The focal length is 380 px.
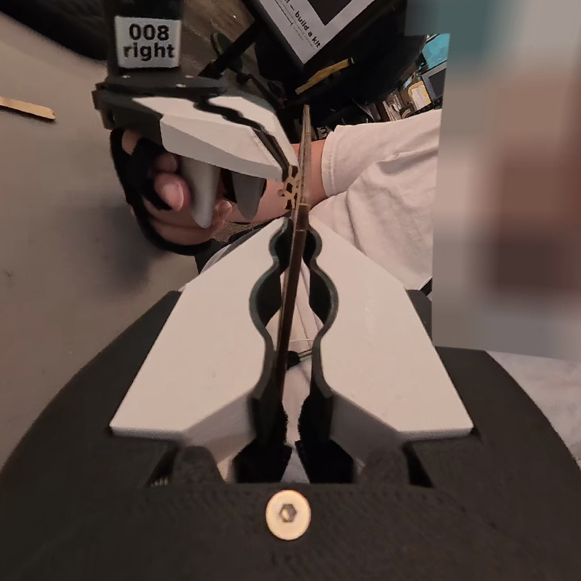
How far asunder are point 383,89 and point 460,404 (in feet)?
5.897

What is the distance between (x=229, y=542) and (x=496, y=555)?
3.3 centimetres

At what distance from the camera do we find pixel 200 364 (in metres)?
0.079

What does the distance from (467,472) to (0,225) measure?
0.244m

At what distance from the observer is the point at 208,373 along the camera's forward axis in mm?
77

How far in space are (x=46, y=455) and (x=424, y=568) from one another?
58mm

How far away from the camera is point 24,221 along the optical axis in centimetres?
21.6

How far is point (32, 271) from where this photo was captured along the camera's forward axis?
212 millimetres

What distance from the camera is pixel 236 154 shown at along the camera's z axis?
0.487 ft

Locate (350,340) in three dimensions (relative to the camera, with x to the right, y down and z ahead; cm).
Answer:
(1.3, 1.0, 8.3)

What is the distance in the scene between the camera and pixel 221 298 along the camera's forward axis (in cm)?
9.4

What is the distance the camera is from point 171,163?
0.629ft

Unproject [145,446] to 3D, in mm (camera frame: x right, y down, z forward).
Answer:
(-24, 25, 66)

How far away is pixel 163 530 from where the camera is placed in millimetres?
53

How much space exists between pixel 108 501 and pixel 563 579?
62mm

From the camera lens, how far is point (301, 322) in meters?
0.399

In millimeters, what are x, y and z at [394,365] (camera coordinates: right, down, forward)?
(21, 14, 77)
